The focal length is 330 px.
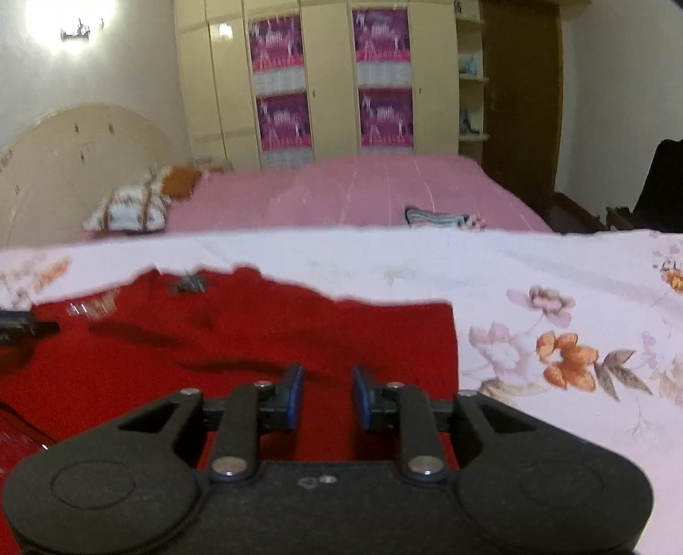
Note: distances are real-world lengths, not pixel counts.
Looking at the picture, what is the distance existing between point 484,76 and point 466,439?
10.098ft

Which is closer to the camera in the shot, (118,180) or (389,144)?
(118,180)

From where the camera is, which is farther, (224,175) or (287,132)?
(287,132)

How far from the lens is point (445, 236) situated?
34.6 cm

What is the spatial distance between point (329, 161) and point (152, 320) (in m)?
1.69

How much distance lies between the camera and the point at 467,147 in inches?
98.11

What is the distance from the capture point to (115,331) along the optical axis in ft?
0.70

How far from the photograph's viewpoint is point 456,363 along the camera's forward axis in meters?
0.18

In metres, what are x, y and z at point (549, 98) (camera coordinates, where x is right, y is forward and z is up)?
(1.916, 2.288, 1.666)

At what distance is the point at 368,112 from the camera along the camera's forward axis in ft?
7.18

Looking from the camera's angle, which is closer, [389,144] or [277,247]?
[277,247]

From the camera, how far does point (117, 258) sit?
365mm

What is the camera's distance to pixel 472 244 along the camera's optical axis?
1.077 ft

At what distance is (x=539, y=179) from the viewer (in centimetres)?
271.4

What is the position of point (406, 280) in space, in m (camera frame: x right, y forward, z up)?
(0.055, 0.279, -0.003)

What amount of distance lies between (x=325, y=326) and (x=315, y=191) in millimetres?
1122

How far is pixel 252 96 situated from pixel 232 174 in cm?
72.5

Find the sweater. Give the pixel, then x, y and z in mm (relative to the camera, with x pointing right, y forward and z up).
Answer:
(249, 346), at (-57, 197, -42)
